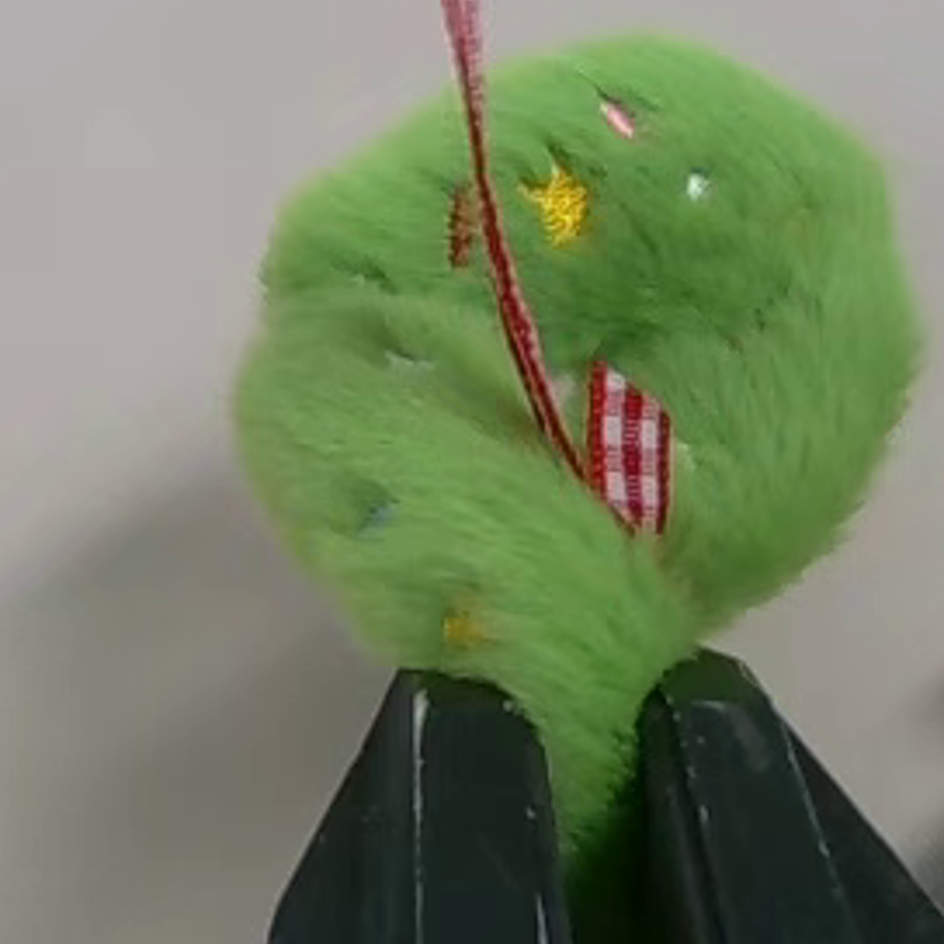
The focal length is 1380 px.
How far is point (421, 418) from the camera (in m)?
0.100
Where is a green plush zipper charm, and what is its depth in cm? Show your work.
Position in the image: (574, 383)
Endpoints: (266, 304), (788, 578)
Size in the image = √((788 - 266)² + (578 - 304)²) = 590 px
Real size ≈ 4.5 cm
Distance from the camera = focal length × real size / size in the image = 1380 × 4.5 / 590 = 10.5 cm
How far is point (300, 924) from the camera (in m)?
0.072
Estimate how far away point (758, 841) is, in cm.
7.2
